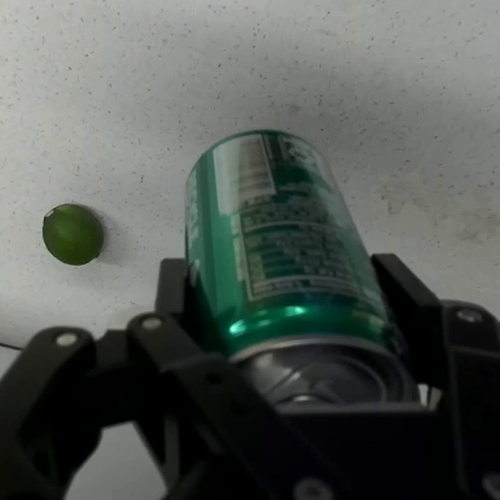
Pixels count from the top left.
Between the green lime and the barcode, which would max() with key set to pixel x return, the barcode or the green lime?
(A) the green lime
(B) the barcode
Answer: (B) the barcode
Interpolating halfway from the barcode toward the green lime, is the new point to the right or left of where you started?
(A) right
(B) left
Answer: (B) left
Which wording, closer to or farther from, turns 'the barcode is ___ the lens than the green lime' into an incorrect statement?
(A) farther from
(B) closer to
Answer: (A) farther from
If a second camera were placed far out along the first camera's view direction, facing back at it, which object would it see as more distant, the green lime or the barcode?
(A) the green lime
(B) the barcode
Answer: (B) the barcode
